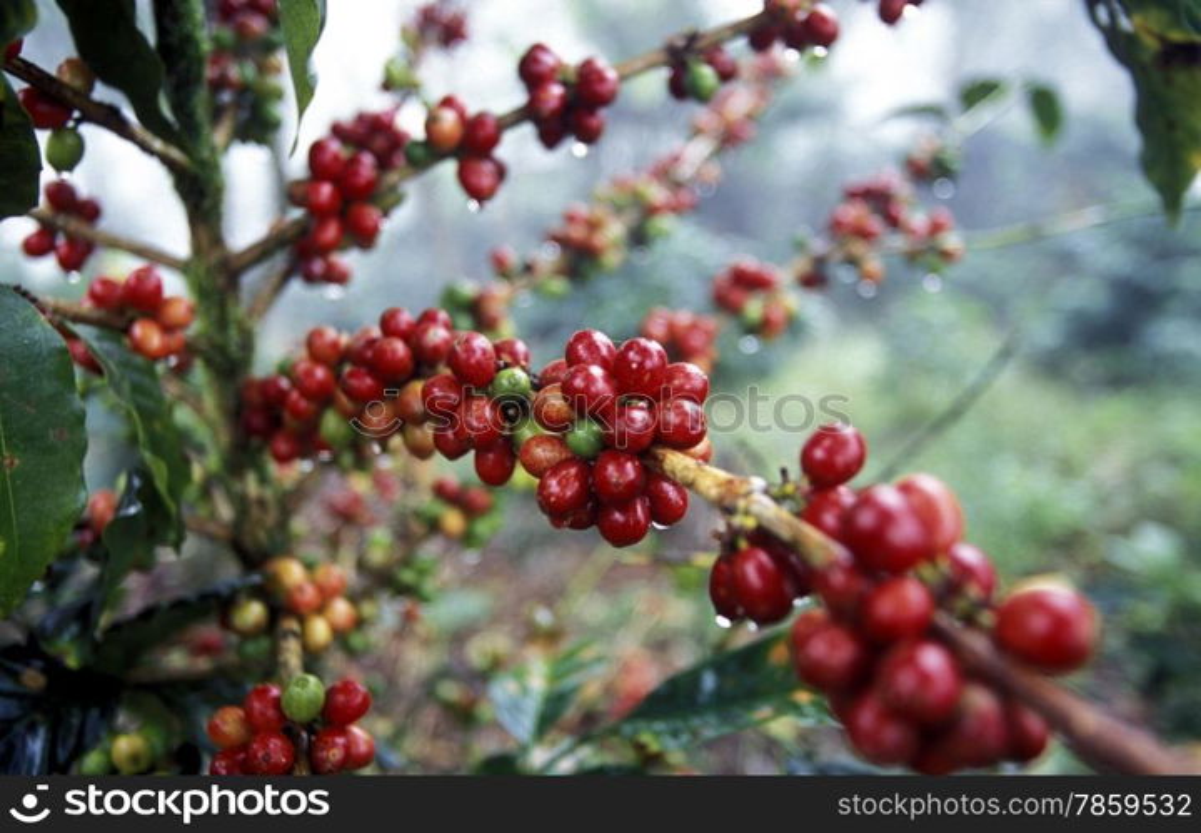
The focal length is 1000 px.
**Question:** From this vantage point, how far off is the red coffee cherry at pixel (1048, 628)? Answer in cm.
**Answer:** 14.5 centimetres

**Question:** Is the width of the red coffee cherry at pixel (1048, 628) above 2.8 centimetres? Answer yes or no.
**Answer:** no

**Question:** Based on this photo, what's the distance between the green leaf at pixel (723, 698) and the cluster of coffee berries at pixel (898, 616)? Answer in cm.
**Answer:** 17.5 centimetres

